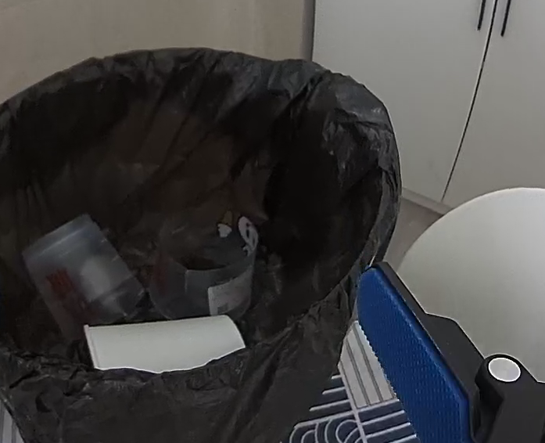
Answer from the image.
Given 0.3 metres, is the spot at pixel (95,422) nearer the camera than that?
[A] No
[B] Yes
B
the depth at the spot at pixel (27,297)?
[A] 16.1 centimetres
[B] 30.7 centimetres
B
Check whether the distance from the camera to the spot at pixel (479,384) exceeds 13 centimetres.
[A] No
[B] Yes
A
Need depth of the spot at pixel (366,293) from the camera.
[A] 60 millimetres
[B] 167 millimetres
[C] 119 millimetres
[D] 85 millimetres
C
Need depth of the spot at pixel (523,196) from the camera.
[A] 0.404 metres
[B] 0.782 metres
A
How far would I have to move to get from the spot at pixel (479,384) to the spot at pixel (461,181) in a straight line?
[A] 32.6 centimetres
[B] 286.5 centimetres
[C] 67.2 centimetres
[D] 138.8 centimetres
D
